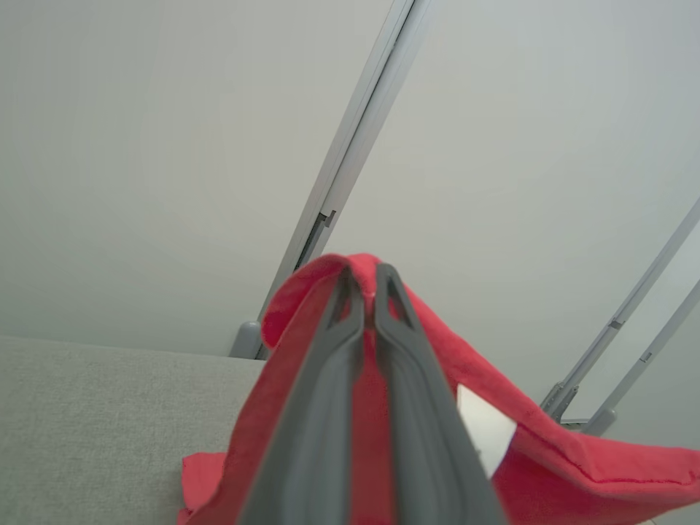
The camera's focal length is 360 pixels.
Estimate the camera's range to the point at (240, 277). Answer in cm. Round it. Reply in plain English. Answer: The range from the camera to the point at (240, 277) is 67 centimeters.
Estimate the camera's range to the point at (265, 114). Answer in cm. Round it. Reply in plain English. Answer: The range from the camera to the point at (265, 114) is 55 centimeters.
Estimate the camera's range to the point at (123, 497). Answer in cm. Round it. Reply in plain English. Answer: The range from the camera to the point at (123, 497) is 25 centimeters.
